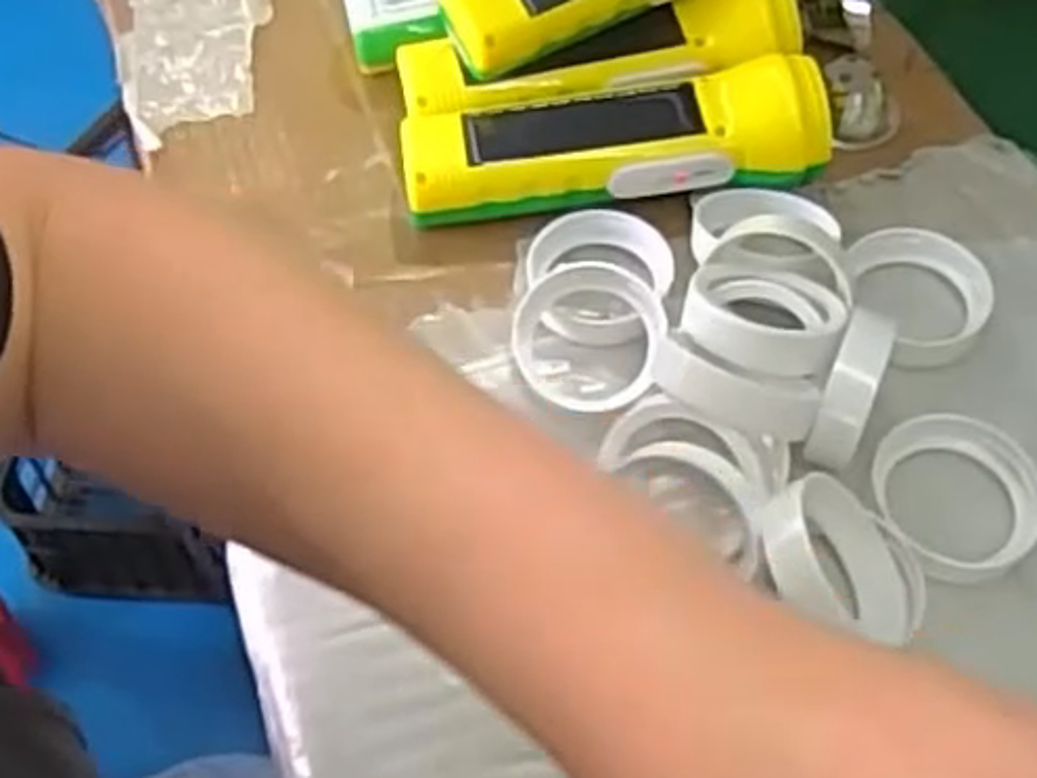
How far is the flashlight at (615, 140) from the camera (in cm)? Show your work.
Edge pixels: (400, 165), (832, 115)
Real size ≈ 17.0 cm
Size in the image = √((832 - 400)² + (165 - 115)²) = 435 px
Focal length ≈ 1290 px
Depth = focal length · real size / size in the image = 1290 · 17.0 / 435 = 50.4 cm
